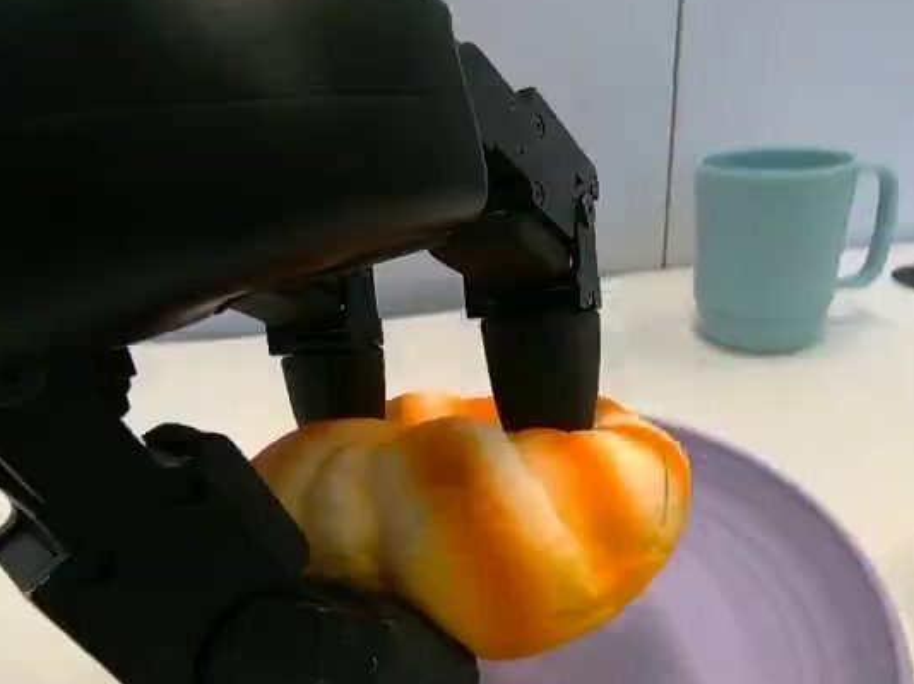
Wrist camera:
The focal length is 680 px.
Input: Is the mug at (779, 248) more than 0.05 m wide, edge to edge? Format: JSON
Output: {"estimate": true}
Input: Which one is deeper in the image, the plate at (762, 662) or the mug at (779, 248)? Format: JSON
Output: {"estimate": "mug"}
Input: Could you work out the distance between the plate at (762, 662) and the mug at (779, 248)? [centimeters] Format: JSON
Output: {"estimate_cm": 21.1}
